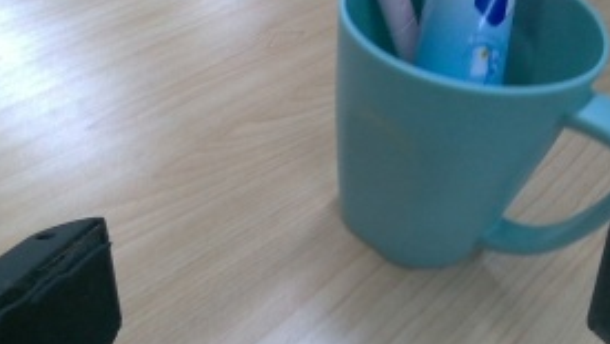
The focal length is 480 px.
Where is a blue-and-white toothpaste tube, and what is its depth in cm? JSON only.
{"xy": [469, 3], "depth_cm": 15.1}
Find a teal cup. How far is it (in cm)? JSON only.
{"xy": [446, 138], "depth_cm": 15.0}
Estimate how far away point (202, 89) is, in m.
0.285
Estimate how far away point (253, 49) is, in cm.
31.2
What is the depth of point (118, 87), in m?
0.283
